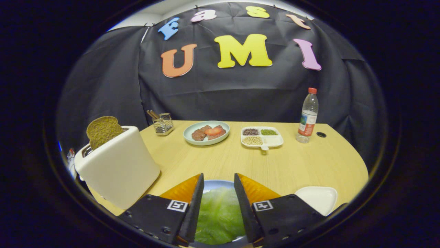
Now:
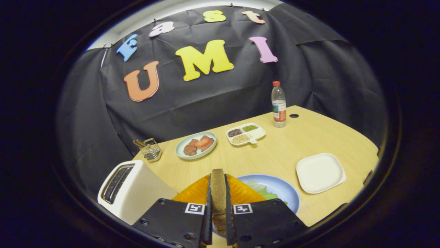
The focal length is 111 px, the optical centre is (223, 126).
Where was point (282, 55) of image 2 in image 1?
[326, 66]
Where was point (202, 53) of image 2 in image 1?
[242, 44]
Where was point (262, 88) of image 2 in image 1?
[297, 94]
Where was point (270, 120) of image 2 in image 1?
[294, 131]
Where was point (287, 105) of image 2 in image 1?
[318, 120]
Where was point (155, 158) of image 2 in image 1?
[163, 133]
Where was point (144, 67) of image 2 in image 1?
[182, 48]
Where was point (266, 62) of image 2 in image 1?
[308, 68]
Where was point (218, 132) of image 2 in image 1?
[234, 126]
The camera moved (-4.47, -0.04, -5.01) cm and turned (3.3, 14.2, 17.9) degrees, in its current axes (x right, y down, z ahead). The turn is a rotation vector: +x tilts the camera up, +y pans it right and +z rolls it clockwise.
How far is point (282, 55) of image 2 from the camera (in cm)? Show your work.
In image 1: (326, 66)
Lens distortion: too large to triangulate
Depth: about 63.5 cm
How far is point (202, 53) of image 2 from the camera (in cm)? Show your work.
In image 1: (242, 44)
Lens distortion: too large to triangulate
Depth: about 60.4 cm
